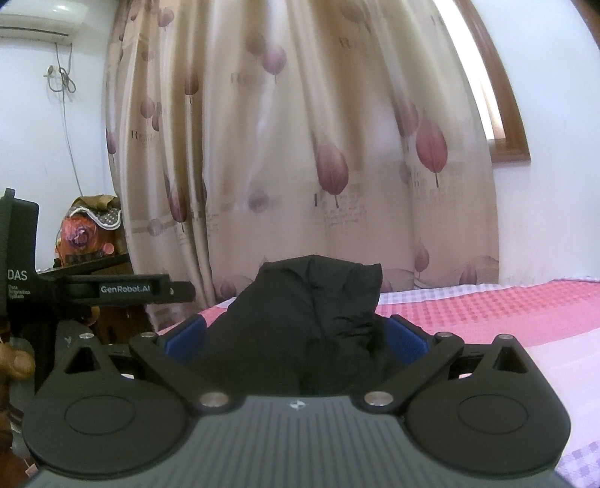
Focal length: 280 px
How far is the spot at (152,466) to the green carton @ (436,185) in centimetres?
No green carton visible

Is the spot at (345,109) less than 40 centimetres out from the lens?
No

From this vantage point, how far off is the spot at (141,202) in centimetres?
Approximately 101.9 centimetres

